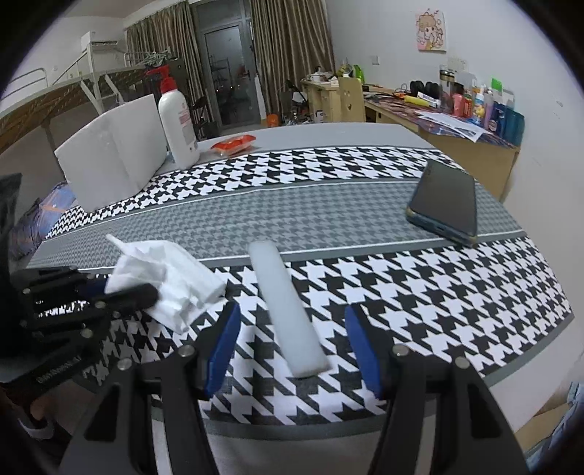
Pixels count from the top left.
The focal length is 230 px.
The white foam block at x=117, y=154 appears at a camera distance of 246 mm.
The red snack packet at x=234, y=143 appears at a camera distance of 332 mm.
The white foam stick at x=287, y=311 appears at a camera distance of 132 mm.
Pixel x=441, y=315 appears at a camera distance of 122 mm.
